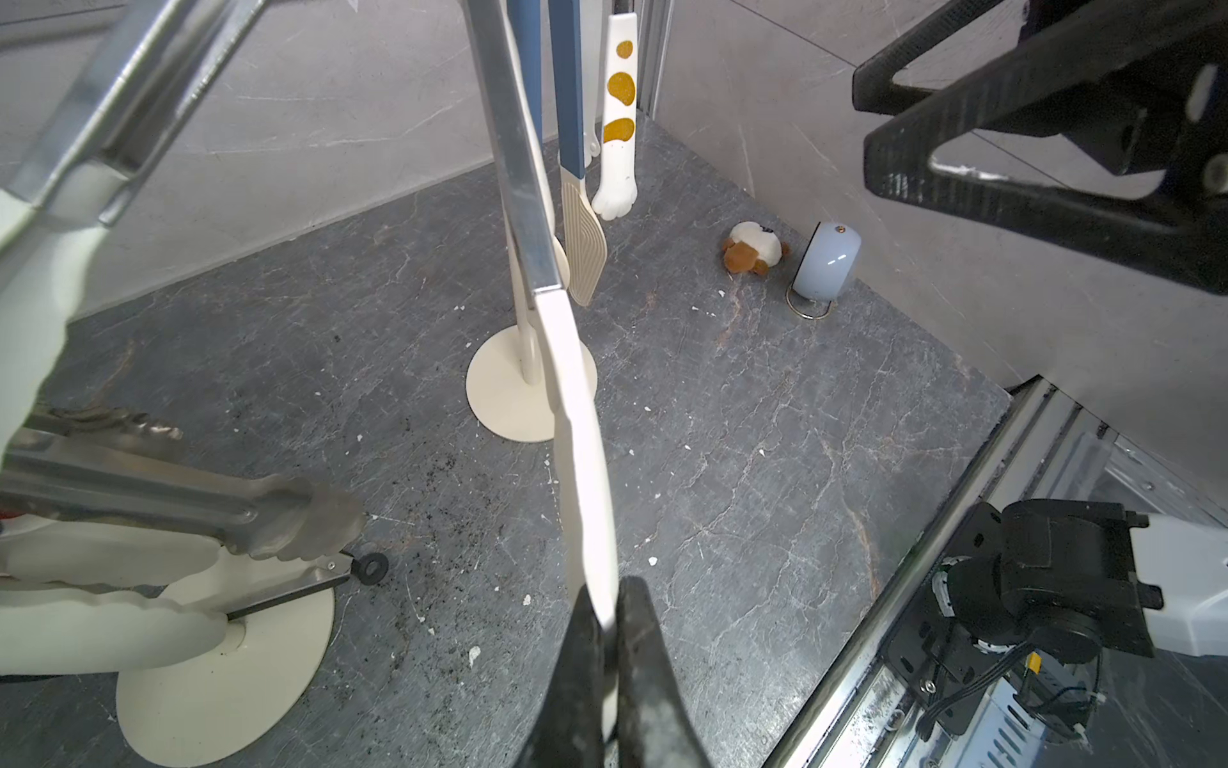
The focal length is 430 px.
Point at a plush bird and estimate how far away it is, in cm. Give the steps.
Position in the image: (752, 246)
Edges: (729, 272), (771, 230)
Size in pixels = √((771 − 729)² + (272 − 230)²) = 59 px
Physical size ≈ 7.9 cm
Distance = focal length × physical size ÷ size in pixels = 430 × 7.9 ÷ 59 = 57.6 cm
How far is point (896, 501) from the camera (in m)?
0.43
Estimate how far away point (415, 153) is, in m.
0.61
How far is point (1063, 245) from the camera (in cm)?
10.1
